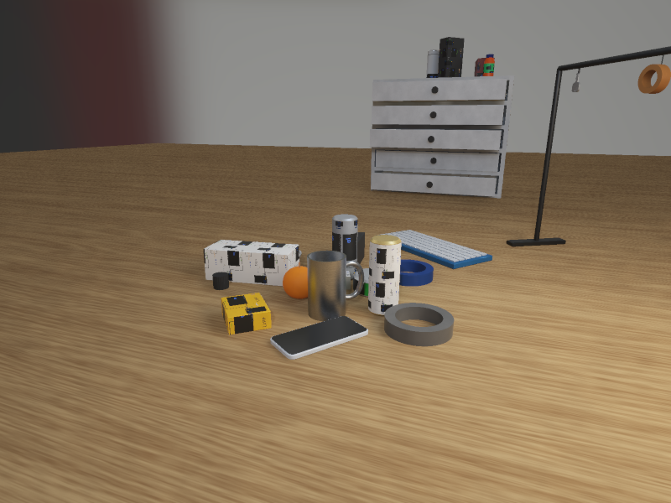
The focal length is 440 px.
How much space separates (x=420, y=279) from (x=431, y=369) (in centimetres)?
31.9

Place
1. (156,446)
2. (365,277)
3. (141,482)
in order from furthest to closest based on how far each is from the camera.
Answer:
1. (365,277)
2. (156,446)
3. (141,482)

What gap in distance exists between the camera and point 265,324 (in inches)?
27.93

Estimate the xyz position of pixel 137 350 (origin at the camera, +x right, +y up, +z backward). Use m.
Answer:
(-0.290, -0.145, -0.647)

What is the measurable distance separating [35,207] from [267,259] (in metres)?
1.315

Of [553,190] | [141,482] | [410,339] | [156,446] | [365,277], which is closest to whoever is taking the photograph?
[141,482]

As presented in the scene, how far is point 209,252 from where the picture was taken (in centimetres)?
91.0

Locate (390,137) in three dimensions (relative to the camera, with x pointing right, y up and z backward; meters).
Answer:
(0.239, 0.494, -1.910)

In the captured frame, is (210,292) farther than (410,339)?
Yes

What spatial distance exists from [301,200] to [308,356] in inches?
50.36

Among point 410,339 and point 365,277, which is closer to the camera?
point 410,339

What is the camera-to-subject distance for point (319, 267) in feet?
2.341

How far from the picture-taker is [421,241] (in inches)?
45.82

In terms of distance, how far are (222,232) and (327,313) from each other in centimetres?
69.1

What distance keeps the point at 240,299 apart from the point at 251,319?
0.066 metres

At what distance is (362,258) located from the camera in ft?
3.510

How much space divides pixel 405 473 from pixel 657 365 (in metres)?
0.428

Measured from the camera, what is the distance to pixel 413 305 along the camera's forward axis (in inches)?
29.33

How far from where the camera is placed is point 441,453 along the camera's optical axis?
448 millimetres

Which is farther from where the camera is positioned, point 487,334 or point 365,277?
point 365,277

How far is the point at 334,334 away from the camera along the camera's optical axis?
0.676 metres

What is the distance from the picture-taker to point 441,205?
1750 mm

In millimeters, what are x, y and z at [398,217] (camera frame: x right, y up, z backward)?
(221, 119, -1536)
